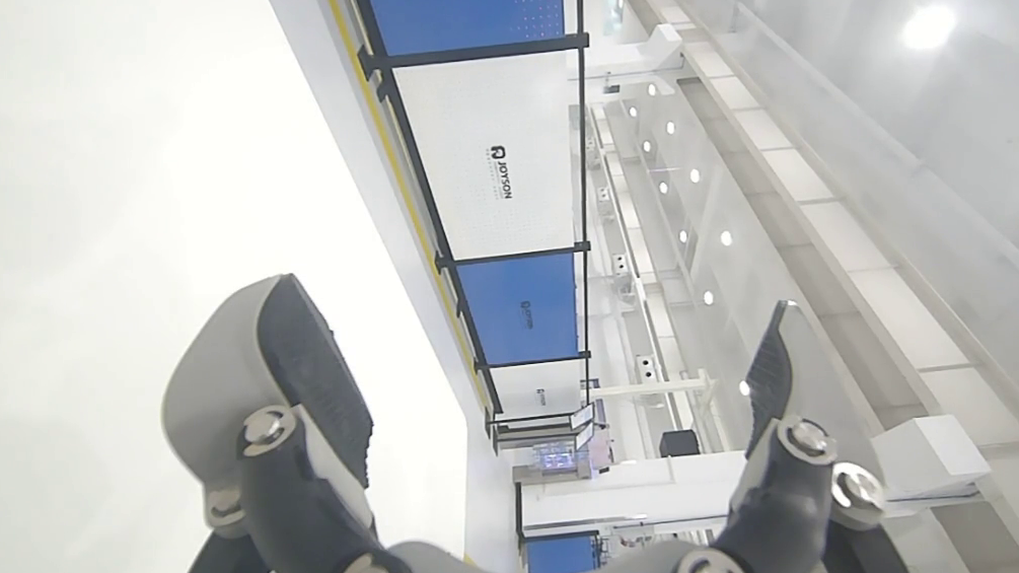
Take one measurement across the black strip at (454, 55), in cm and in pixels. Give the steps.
True span ≈ 106.5 cm
Endpoints: (371, 65), (588, 40)
Span in the image = √((588 - 371)² + (65 - 40)²) = 218 px
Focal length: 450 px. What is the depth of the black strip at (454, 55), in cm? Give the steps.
Depth = focal length · true span / span in the image = 450 · 106.5 / 218 = 219.8 cm
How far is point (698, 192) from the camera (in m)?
5.943
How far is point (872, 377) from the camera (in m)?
3.938
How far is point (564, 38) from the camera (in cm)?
214.2
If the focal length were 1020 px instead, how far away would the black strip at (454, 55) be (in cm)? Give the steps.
Depth = focal length · true span / span in the image = 1020 · 106.5 / 218 = 498.3 cm
